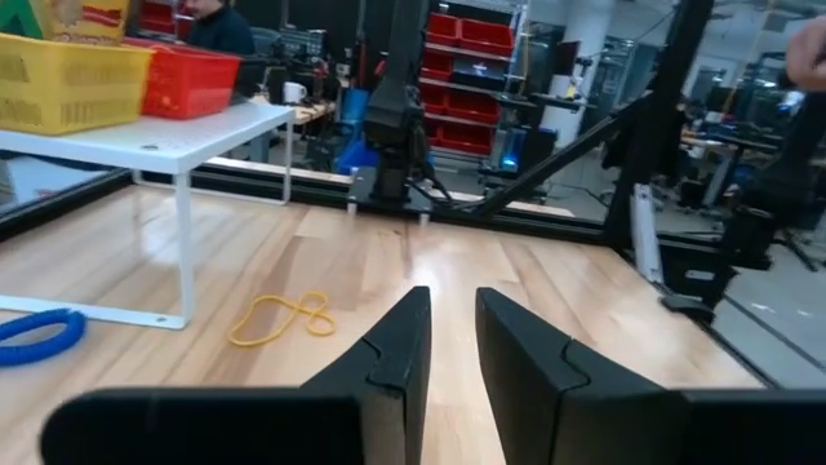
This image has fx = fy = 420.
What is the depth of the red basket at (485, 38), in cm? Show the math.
Real size ≈ 47.9 cm
Edges: (460, 34), (512, 42)
Apparent size = √((512 − 460)² + (42 − 34)²) = 53 px
Depth = focal length × real size ÷ apparent size = 420 × 47.9 ÷ 53 = 379.6 cm
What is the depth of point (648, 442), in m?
0.039
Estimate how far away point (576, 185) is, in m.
4.055
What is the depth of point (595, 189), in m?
4.055
